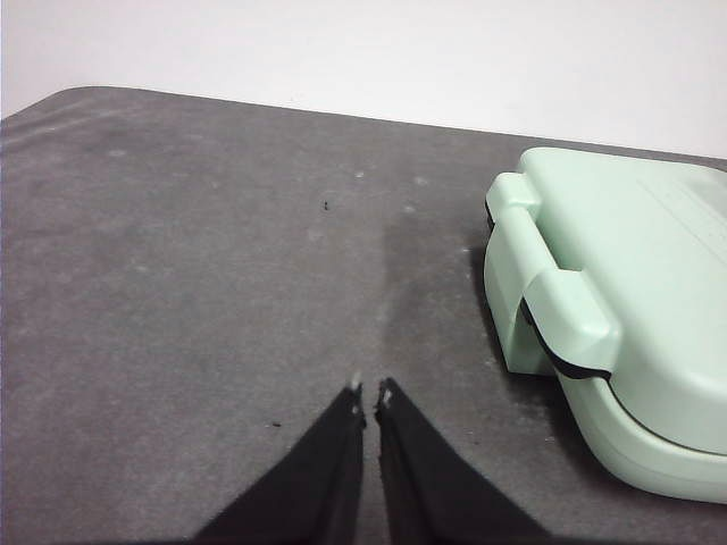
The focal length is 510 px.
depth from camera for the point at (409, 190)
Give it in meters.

approx. 0.511m

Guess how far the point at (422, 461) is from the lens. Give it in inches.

approx. 3.3in

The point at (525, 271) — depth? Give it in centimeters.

approx. 27.4cm

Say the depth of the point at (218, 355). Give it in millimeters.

approx. 291mm

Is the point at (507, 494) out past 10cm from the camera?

yes

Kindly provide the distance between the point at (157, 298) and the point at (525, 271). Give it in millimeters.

approx. 224mm

